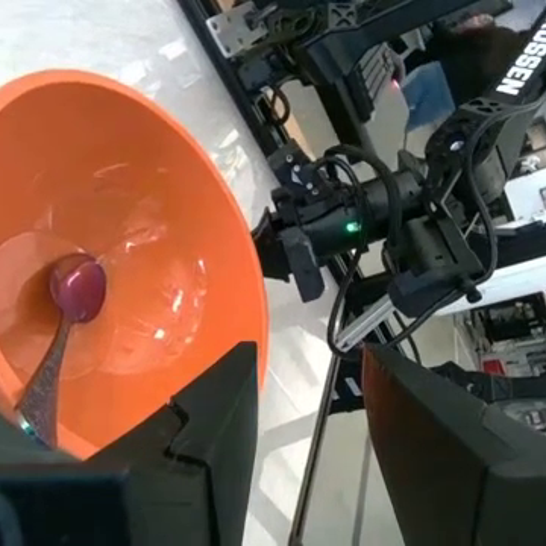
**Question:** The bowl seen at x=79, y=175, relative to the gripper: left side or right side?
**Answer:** left

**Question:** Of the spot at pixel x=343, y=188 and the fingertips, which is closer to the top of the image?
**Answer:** the spot at pixel x=343, y=188

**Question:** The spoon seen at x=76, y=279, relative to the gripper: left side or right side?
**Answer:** left

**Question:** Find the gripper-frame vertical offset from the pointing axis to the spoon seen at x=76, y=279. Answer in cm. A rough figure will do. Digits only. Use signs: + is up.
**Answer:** -5

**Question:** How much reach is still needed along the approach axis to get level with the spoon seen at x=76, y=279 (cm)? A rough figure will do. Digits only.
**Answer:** 19

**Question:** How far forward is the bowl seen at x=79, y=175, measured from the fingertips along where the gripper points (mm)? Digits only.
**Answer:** 204

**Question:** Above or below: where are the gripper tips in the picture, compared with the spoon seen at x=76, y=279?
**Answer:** below

